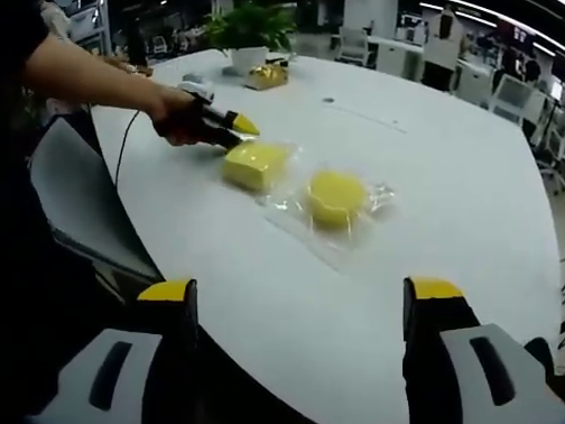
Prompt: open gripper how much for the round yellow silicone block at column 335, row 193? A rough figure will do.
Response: 7 centimeters

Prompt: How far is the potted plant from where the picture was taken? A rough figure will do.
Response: 75 centimeters

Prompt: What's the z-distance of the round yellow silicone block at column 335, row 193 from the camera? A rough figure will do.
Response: 31 centimeters

